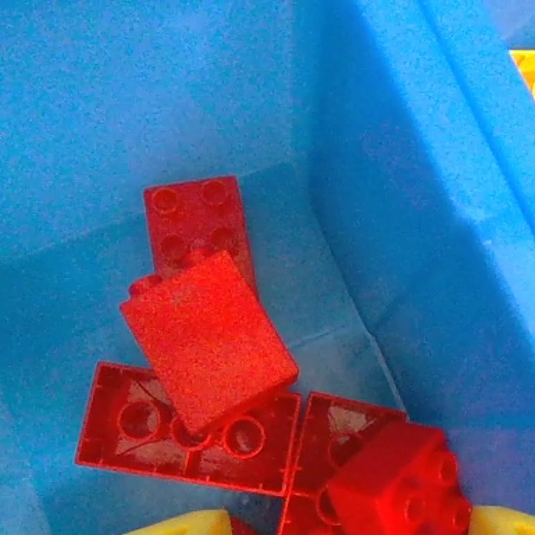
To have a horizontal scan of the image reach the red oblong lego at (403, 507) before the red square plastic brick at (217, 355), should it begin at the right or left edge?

right

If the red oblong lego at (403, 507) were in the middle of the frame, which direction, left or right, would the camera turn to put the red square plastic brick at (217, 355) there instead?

left

